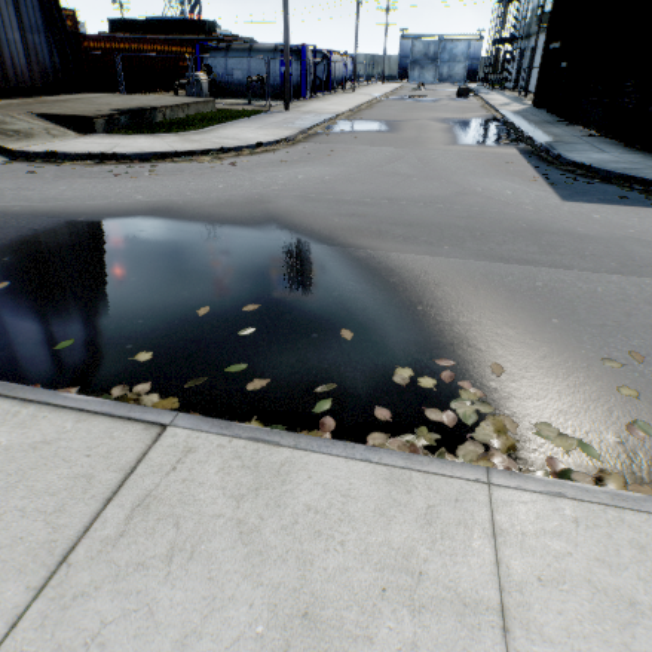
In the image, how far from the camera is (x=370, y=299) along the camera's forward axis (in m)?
4.97

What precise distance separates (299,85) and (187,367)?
2841 centimetres

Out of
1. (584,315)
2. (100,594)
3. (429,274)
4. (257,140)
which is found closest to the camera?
(100,594)

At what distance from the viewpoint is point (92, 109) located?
14780mm

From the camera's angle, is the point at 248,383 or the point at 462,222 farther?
the point at 462,222

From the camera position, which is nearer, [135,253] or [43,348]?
[43,348]

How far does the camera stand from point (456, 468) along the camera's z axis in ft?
8.85

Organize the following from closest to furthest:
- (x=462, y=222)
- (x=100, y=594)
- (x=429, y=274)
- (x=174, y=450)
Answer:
(x=100, y=594), (x=174, y=450), (x=429, y=274), (x=462, y=222)

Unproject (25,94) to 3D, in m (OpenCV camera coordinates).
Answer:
(-11.76, -9.13, 18.09)

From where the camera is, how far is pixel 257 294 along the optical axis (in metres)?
4.99

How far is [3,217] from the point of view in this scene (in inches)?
278

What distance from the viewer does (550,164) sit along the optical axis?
12.1 metres

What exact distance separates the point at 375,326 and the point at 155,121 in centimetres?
1514

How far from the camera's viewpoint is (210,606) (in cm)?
202

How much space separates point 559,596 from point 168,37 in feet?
148

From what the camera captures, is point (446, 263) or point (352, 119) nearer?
point (446, 263)

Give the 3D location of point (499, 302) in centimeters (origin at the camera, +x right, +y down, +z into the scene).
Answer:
(182, -27, 498)

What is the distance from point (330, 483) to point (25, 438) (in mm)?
1791

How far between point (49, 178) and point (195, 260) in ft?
18.6

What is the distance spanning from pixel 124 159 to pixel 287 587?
36.8ft

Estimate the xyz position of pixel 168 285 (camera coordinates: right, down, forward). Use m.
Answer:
(-1.70, -0.45, 5.12)

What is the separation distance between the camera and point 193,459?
2.71 metres

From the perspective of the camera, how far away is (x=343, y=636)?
6.35ft
